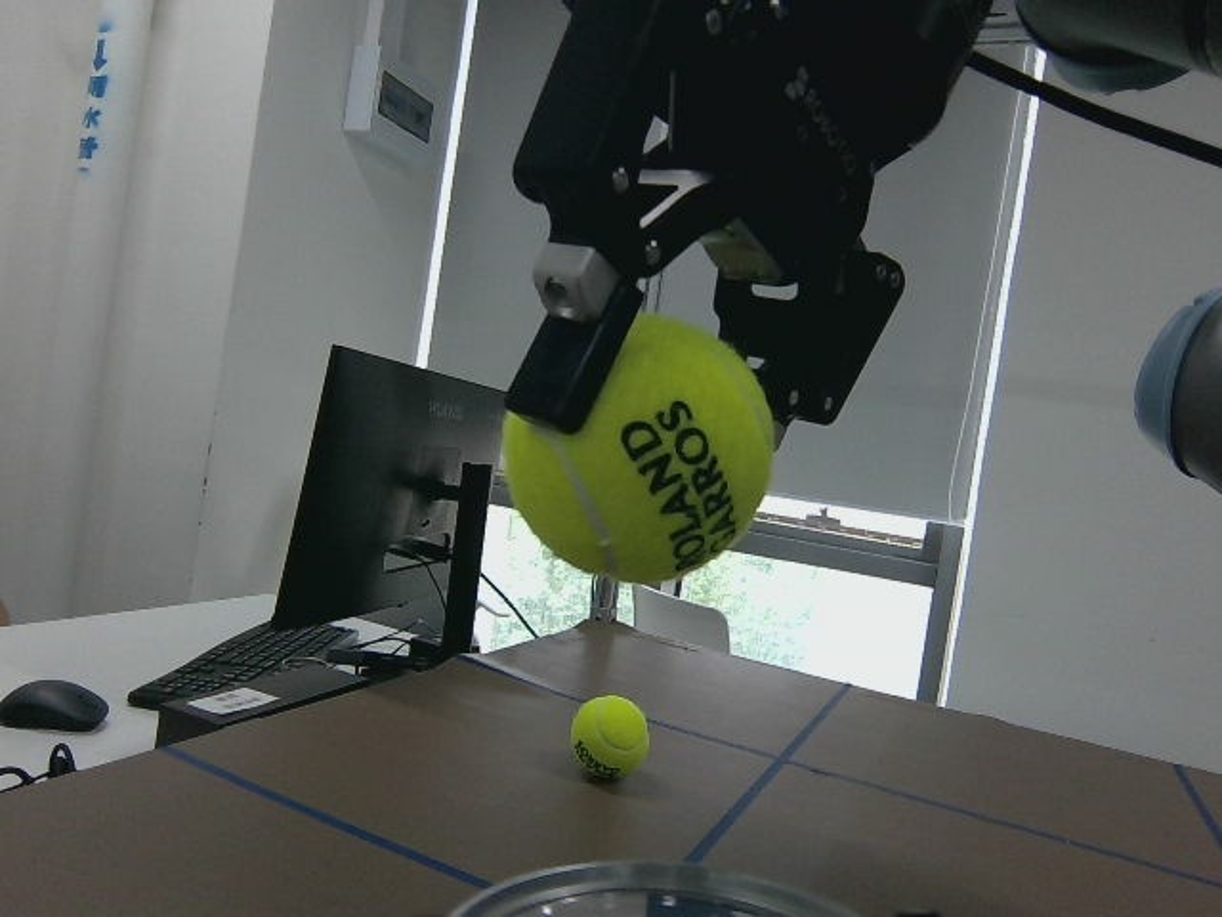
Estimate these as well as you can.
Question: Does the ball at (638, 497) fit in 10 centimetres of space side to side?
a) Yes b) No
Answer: a

